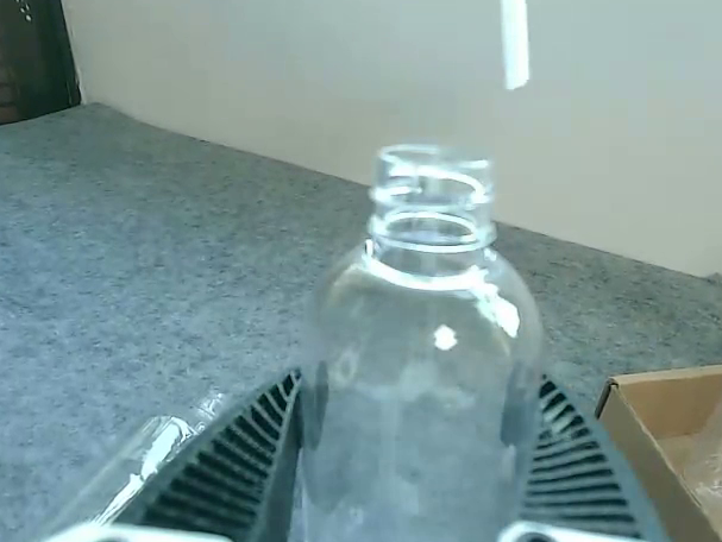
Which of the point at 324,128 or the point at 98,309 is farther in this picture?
the point at 324,128

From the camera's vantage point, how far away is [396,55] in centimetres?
45.4

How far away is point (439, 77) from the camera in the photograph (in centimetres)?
44.3

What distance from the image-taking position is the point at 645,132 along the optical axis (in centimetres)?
38.0

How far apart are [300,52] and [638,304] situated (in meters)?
0.36

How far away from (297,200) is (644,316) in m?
0.29

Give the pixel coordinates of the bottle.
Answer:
[428,378]

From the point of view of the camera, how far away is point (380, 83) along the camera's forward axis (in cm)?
47.4

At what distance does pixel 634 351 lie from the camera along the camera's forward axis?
326 mm

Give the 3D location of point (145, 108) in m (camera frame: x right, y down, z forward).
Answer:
(-0.254, -0.192, 0.642)

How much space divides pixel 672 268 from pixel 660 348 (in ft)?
0.37

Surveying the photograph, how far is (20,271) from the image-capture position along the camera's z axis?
0.37 m

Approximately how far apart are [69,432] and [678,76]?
0.41 metres

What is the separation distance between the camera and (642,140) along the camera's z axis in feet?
1.26

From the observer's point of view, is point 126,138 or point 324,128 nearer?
point 324,128

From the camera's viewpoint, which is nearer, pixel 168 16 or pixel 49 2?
pixel 168 16

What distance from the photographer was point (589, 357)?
318 millimetres

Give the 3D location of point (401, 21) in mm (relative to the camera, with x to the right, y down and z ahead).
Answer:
(33, -204, 439)
